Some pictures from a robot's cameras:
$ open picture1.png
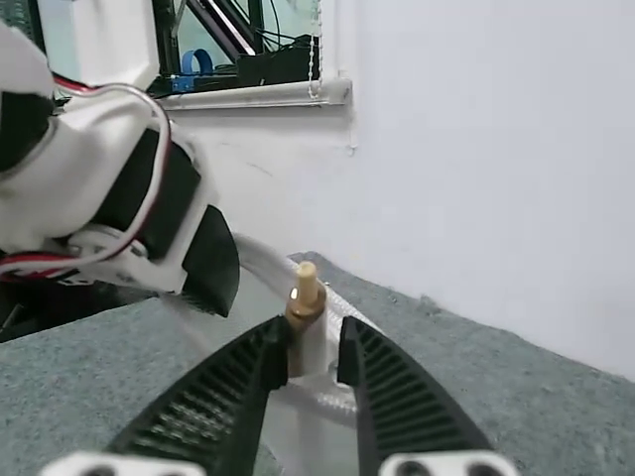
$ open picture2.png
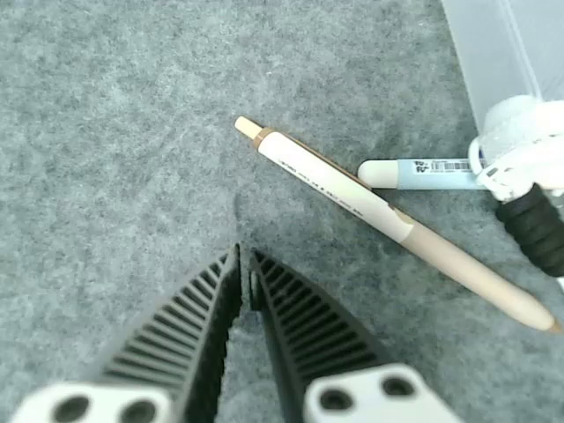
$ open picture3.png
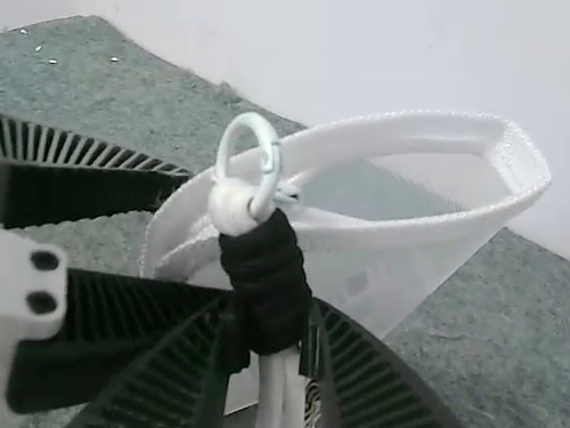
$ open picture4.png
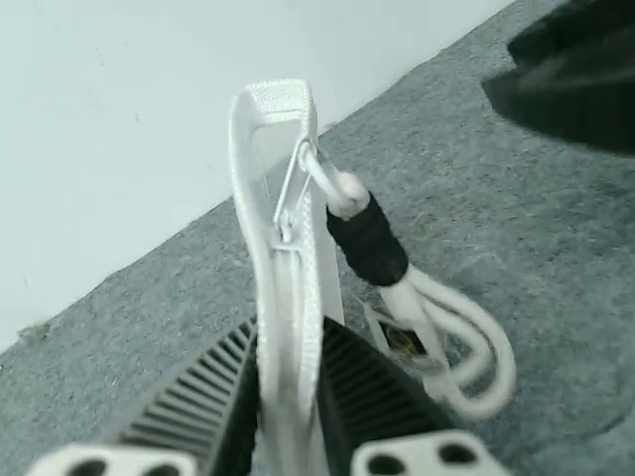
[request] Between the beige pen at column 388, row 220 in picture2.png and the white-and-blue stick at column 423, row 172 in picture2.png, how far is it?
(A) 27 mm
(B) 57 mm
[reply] A
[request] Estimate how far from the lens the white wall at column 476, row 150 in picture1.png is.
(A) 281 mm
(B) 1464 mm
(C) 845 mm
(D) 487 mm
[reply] D
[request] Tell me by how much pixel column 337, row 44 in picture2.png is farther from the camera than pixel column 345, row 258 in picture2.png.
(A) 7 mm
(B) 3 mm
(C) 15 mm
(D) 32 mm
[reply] D
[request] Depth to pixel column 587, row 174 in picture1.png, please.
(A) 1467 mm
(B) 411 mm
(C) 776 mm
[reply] B
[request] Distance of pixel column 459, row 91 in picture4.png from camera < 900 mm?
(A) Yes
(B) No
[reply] A
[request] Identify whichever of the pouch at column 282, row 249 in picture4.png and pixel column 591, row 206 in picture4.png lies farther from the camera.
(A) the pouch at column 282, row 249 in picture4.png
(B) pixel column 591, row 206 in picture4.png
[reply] B
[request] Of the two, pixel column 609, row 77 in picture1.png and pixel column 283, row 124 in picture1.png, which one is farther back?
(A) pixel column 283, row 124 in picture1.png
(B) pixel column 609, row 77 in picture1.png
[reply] A
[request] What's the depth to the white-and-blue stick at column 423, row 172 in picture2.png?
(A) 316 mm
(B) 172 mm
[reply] B
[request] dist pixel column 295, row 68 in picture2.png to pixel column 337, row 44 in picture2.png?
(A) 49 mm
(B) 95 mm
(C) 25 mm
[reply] C
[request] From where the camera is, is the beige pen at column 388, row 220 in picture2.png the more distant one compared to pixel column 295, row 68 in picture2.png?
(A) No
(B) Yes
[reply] A
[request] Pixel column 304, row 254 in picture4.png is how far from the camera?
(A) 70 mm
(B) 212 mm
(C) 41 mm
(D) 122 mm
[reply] D
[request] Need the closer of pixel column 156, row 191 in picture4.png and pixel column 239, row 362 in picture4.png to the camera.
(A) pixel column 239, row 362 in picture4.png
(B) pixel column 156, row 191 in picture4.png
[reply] A
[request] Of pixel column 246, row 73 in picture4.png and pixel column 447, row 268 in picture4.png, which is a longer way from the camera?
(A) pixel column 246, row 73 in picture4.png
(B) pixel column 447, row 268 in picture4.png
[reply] A
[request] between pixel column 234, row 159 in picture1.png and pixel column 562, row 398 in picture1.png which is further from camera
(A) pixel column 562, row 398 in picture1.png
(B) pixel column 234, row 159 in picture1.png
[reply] B
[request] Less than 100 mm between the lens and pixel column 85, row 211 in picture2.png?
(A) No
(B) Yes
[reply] A
